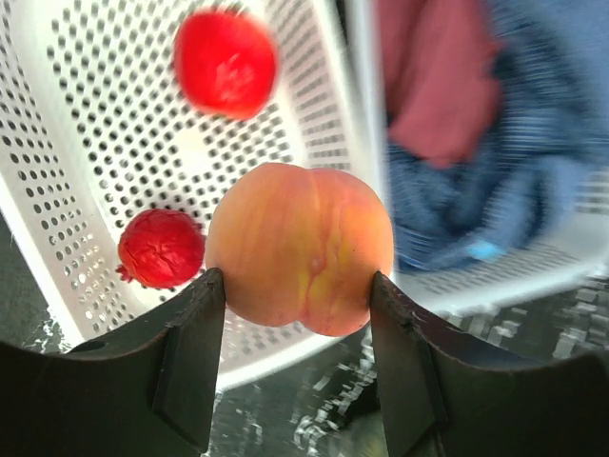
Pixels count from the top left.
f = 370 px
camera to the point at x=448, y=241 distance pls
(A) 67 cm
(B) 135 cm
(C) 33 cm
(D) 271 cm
C

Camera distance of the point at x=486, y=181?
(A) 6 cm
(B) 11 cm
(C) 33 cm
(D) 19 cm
C

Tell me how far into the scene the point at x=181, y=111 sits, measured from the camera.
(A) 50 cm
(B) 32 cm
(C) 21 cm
B

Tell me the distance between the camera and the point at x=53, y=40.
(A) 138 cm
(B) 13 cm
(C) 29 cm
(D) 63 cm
C

